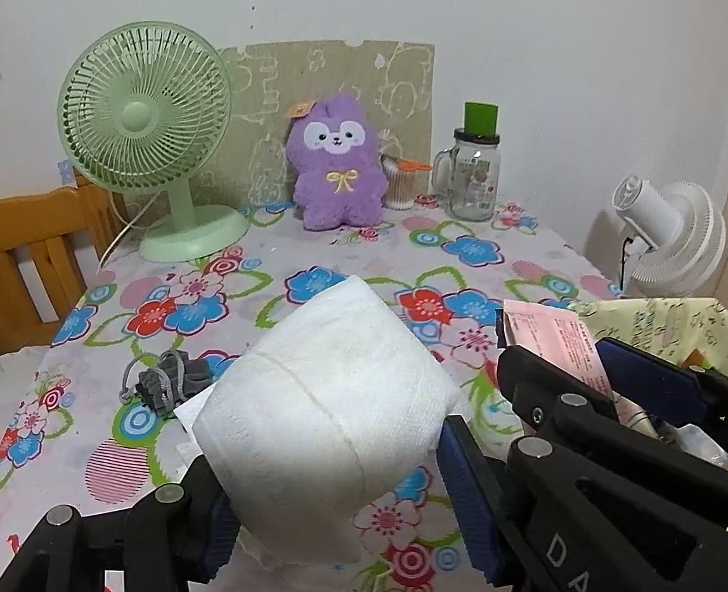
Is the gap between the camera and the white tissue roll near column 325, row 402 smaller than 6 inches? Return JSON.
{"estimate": true}
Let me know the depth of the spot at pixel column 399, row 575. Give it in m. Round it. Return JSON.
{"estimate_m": 0.18}
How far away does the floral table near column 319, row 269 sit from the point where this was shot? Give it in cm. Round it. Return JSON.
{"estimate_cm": 47}
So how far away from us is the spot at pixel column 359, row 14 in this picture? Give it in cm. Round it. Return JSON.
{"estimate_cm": 52}
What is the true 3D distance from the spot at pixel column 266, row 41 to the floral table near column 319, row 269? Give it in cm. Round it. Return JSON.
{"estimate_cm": 40}
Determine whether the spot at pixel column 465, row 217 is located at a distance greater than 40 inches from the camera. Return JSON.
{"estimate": false}
